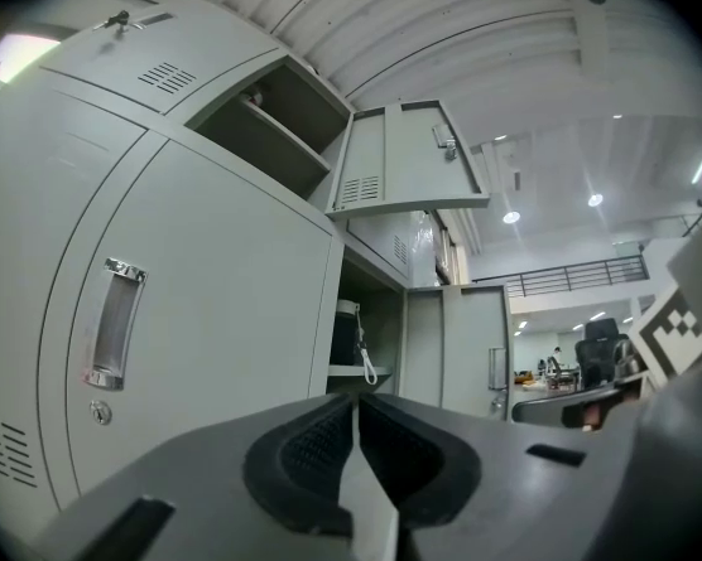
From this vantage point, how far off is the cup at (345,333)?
16.9 inches or so.
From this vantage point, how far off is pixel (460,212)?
176.3 inches or so.
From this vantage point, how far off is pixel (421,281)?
23.3 inches or so.
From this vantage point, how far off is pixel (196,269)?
6.1 inches or so.
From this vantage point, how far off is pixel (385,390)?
18.2 inches or so.
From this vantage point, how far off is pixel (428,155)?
12.5 inches or so.
